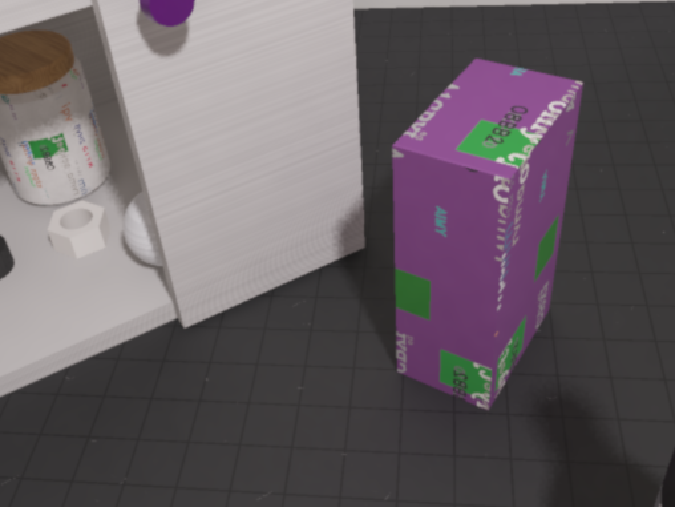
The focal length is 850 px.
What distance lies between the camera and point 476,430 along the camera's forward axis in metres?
0.504

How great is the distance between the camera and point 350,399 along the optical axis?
527mm

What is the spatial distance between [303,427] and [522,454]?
5.11 inches

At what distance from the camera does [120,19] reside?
17.01 inches

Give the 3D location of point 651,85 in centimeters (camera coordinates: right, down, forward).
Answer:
(28.2, -15.1, 77.4)

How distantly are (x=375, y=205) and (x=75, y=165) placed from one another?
0.235 meters

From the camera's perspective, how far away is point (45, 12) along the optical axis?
42.5 centimetres

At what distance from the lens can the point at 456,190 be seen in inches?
16.58

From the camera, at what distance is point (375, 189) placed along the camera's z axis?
26.99 inches

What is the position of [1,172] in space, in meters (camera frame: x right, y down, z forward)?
(-0.284, -0.069, 0.710)

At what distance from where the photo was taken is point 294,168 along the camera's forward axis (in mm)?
550

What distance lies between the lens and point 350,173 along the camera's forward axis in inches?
22.80

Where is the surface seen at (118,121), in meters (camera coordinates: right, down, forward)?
(-0.197, -0.118, 0.757)

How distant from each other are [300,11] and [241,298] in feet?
0.672

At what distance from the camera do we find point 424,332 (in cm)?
50.1
